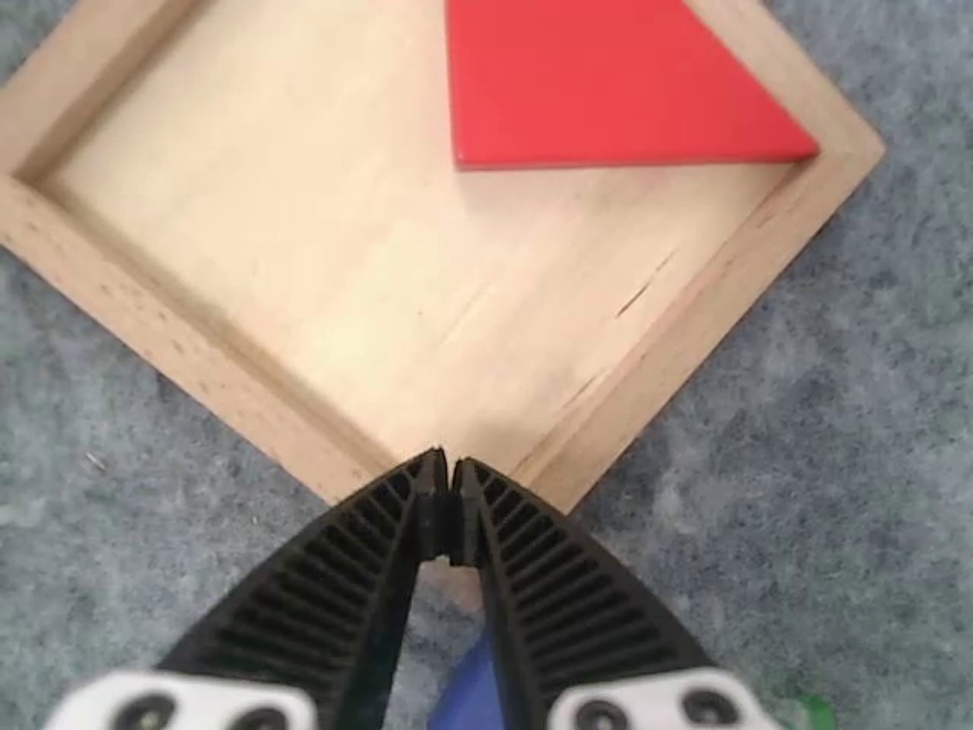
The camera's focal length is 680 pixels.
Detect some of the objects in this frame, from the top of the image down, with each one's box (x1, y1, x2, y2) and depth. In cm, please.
red triangular block: [447, 0, 818, 167]; 12.3 cm
wooden tray: [0, 0, 883, 509]; 12.7 cm

